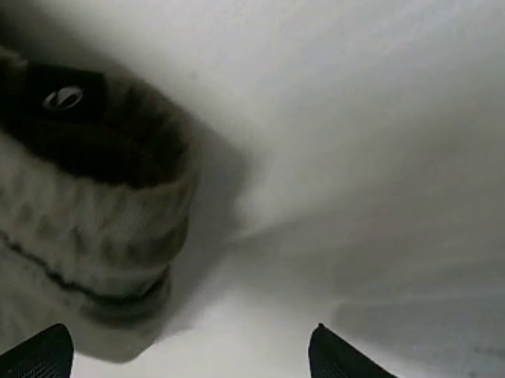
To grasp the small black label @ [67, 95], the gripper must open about 1.3 cm.
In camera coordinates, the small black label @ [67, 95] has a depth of 12.9 cm.
